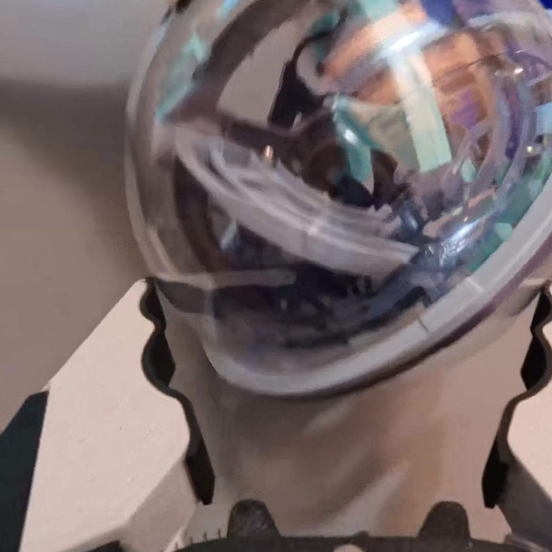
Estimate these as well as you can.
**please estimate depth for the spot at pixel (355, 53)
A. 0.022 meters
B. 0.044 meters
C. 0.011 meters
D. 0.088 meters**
D. 0.088 meters

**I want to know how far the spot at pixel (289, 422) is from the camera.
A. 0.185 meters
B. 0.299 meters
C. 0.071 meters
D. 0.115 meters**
A. 0.185 meters

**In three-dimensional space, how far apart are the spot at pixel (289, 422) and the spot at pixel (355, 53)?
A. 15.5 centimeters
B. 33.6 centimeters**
A. 15.5 centimeters

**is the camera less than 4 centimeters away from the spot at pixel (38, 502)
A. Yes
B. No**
B. No

